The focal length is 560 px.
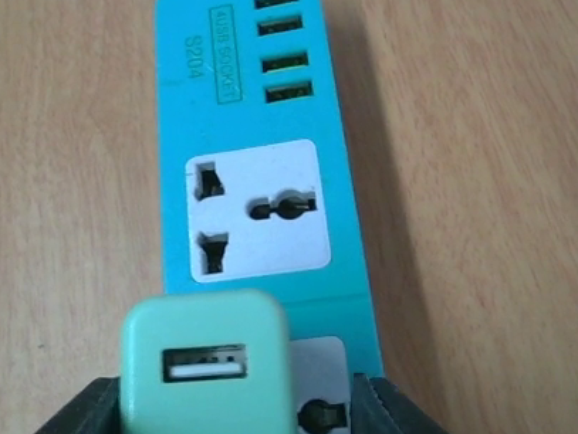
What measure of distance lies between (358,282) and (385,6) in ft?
0.346

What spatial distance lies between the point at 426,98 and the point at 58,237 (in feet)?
0.407

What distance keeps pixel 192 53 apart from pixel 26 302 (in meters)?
0.092

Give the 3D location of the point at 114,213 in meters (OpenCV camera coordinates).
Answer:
(-0.056, -0.001, 0.175)

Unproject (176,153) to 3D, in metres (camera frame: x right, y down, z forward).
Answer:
(-0.030, -0.017, 0.145)

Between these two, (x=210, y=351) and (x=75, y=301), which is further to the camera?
(x=75, y=301)

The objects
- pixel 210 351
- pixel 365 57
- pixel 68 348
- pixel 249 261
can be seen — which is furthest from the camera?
pixel 365 57

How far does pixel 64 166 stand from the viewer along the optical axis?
0.182 meters

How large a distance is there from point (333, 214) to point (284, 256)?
0.015 meters

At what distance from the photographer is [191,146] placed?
0.477 ft

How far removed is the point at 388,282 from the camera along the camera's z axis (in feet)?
0.520

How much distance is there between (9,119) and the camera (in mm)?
191

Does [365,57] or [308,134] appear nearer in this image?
[308,134]

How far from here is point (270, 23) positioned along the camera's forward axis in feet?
0.515

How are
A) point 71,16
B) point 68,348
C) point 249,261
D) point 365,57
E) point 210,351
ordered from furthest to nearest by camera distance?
point 71,16, point 365,57, point 68,348, point 249,261, point 210,351

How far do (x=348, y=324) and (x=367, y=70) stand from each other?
0.091m

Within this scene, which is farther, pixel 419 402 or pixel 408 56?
pixel 408 56

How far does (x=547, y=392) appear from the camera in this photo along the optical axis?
14.5 centimetres

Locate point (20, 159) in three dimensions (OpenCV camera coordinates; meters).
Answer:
(-0.093, -0.020, 0.185)

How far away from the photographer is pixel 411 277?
15.8 cm

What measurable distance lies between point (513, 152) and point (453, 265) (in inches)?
1.52

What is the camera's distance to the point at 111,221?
0.570 feet

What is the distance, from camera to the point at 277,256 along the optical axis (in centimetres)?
13.3
